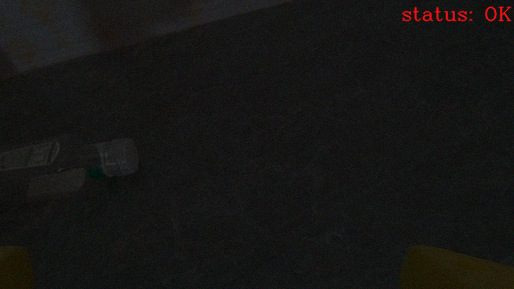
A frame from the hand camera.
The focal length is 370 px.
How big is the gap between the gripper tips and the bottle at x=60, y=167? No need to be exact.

about 336 millimeters

